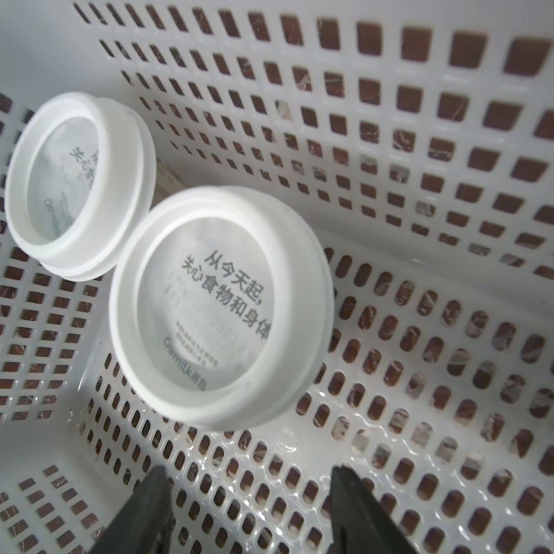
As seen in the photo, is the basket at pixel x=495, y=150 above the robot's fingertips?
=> Yes.
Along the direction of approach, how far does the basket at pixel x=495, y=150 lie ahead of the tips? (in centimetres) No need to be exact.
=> 3 cm.
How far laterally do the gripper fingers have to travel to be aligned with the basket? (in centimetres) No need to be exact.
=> Right: 6 cm.
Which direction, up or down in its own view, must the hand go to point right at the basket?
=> Up.
